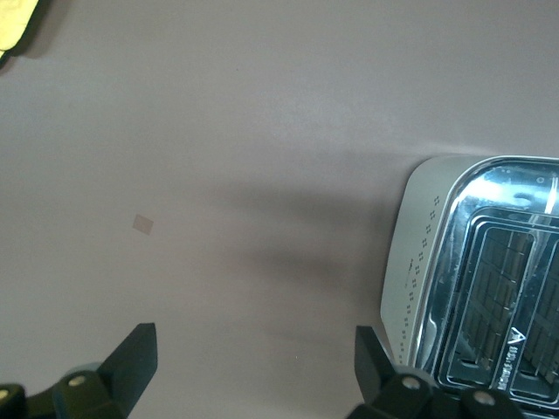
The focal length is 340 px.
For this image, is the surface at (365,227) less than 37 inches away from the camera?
Yes.
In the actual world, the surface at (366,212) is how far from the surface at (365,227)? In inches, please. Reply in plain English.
Just about 0.8 inches.
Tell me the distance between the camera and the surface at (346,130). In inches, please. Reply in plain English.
About 17.4 inches from the camera.
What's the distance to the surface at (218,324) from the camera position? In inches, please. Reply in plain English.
It's 20.1 inches away.
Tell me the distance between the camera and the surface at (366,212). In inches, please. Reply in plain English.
Estimated at 17.9 inches.
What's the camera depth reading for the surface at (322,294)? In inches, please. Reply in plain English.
Approximately 18.9 inches.
